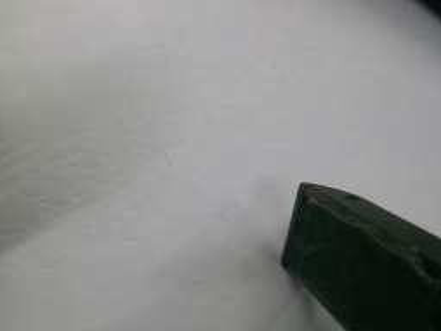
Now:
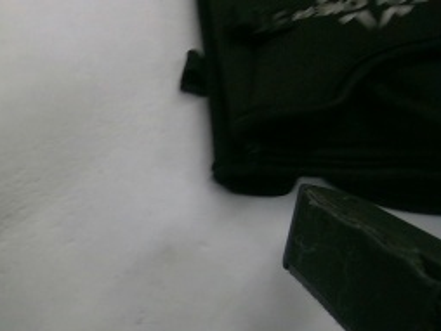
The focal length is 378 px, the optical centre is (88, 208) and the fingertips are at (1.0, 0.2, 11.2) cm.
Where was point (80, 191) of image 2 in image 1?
[145, 183]
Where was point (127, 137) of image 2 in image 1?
[201, 129]
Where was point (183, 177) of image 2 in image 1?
[261, 180]
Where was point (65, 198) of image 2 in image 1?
[126, 189]
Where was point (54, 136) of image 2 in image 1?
[118, 118]
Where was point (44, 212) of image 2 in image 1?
[102, 202]
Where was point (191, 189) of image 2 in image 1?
[269, 193]
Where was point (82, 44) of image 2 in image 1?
[155, 22]
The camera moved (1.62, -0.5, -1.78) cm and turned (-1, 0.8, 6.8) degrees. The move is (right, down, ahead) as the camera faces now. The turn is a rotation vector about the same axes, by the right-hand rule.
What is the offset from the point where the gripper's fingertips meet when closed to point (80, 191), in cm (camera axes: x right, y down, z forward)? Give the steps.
Match in image 1: (145, 183)
Lens distortion: small
With the camera's turn undone = (145, 183) rotated by (1, -0.8, -6.8) degrees = (136, 170)
Parallax in x = 136 − 80 = 56 px
Pixels from centre = 136 − 88 = 48 px
Depth = (focal length × move right − pixels from centre × move ahead) ÷ parallax = (378 × 1.62 − 48 × (-1.78)) ÷ 56 = (612.36 − (-85.44)) ÷ 56 = 697.8 ÷ 56 = 12.5 cm
Right of the camera = (x − centre x) × depth ÷ focal length = (80 − 88) × 12.5 ÷ 378 = -0.3 cm
Down from the camera = (y − centre y) × depth ÷ focal length = (191 − 208) × 12.5 ÷ 378 = -0.6 cm
From the fingertips = (right, down, depth) − fingertips = (-0.3, -0.6, 12.5) − (1.0, 0.2, 11.2) = (-1.3, -0.8, 1.3) cm
Between the fingers? maybe
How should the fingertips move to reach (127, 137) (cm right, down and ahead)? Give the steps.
Match in image 1: (201, 129)
Lens distortion: small
With the camera's turn undone = (201, 129) rotated by (1, -0.8, -6.8) degrees = (185, 110)
Parallax in x = 185 − 127 = 58 px
Pixels from centre = 185 − 88 = 97 px
Depth = (focal length × move right − pixels from centre × move ahead) ÷ parallax = (378 × 1.62 − 97 × (-1.78)) ÷ 58 = (612.36 − (-172.66)) ÷ 58 = 785.02 ÷ 58 = 13.5 cm
Right of the camera = (x − centre x) × depth ÷ focal length = (127 − 88) × 13.5 ÷ 378 = 1.4 cm
Down from the camera = (y − centre y) × depth ÷ focal length = (137 − 208) × 13.5 ÷ 378 = -2.5 cm
From the fingertips = (right, down, depth) − fingertips = (1.4, -2.5, 13.5) − (1.0, 0.2, 11.2) = (0.4, -2.7, 2.3) cm
Between the fingers? no
